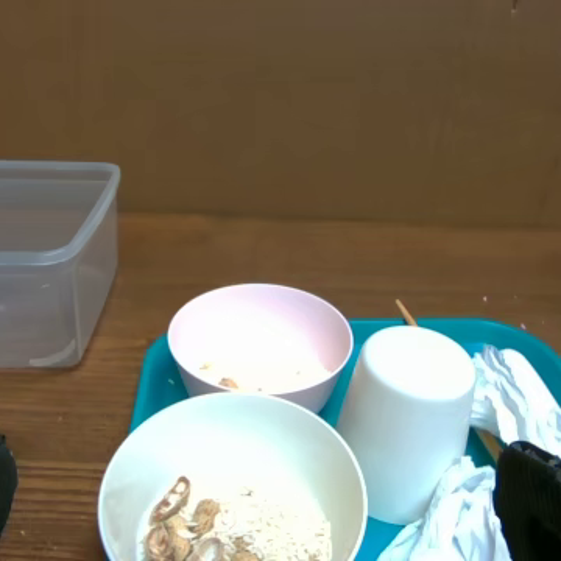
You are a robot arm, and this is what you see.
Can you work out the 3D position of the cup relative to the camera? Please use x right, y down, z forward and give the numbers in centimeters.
[6.9, 6.9, 23.8]

